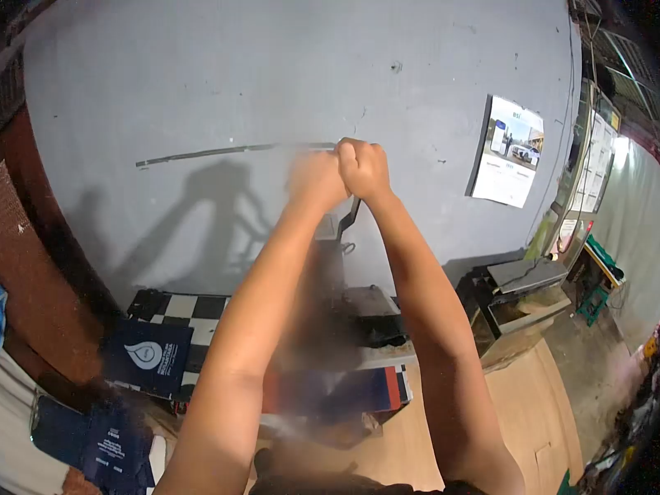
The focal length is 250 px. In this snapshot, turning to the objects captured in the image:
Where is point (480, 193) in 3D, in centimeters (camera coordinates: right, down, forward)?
(64.1, -22.3, 91.5)

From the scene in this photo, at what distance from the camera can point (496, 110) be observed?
69.3 centimetres

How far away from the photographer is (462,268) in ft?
4.27

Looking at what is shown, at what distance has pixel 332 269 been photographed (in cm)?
77.7

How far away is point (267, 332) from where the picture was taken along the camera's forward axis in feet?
1.00

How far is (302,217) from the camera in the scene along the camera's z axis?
35.1cm

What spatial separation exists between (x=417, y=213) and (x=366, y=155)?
0.72 m

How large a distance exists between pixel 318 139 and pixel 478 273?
899mm

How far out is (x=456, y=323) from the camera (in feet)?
0.98

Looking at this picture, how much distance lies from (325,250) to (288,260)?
441 millimetres

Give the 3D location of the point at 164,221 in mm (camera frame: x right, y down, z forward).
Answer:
(-665, -104, 863)

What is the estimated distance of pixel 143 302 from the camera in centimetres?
95.4

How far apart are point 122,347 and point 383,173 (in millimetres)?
1104

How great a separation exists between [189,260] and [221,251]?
7.12 inches

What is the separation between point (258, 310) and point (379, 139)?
0.69m

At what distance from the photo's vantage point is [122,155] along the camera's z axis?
2.263ft

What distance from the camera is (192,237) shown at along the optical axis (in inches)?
36.01

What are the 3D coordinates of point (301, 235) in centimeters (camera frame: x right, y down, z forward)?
(-3.9, -1.6, 35.2)
